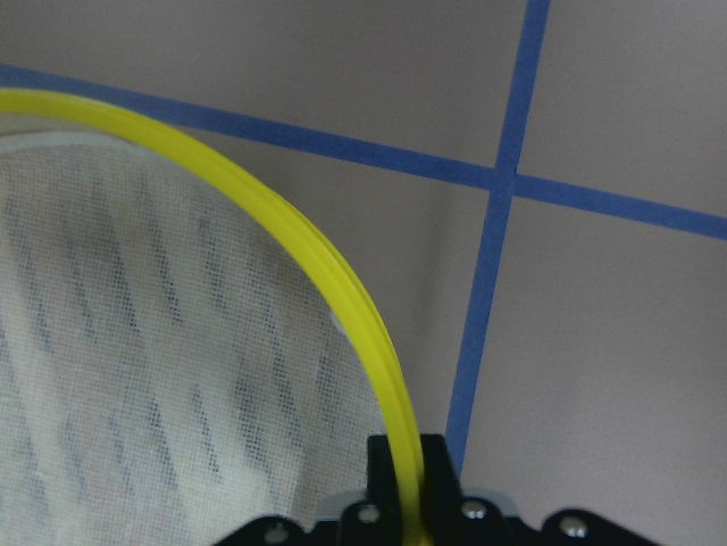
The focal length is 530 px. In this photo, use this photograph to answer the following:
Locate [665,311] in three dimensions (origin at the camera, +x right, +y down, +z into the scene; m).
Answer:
(0.131, 0.019, 0.233)

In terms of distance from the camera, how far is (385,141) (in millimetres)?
226

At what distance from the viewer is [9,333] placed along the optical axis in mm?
189

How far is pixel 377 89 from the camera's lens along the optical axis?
0.227m

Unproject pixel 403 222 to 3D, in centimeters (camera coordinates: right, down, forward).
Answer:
(1.4, -2.0, 22.6)

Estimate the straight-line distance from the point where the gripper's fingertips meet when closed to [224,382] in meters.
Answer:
0.075

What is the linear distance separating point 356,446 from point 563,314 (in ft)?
0.369

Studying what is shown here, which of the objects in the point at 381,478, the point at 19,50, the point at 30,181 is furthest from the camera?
the point at 19,50

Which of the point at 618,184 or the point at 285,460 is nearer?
the point at 285,460

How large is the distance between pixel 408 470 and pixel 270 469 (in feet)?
0.240

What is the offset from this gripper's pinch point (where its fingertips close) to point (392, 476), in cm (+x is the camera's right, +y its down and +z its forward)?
(-0.5, -0.8, -2.8)

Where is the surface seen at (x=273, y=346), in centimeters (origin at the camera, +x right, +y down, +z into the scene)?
(-3.5, 2.7, 18.6)

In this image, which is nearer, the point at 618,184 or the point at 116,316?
the point at 116,316

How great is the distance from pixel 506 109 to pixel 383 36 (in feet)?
0.203

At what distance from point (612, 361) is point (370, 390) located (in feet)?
0.407

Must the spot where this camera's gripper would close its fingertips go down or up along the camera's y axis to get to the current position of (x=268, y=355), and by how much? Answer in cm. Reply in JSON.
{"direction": "up", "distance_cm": 2.9}

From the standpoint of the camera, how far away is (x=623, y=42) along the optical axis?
233 millimetres

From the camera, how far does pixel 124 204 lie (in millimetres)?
180

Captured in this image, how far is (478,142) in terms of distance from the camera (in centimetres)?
22.9

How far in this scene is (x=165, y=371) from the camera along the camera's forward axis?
195 mm

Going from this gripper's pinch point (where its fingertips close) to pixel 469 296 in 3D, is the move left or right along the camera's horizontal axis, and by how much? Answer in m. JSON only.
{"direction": "right", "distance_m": 0.032}

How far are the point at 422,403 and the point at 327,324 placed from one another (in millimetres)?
72

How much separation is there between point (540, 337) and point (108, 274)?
0.176 metres

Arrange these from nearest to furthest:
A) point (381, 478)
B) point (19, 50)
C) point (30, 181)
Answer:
point (381, 478) < point (30, 181) < point (19, 50)

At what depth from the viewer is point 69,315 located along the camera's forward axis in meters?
0.192

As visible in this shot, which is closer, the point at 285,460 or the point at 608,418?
the point at 285,460

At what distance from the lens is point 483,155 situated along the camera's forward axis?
22.9 centimetres
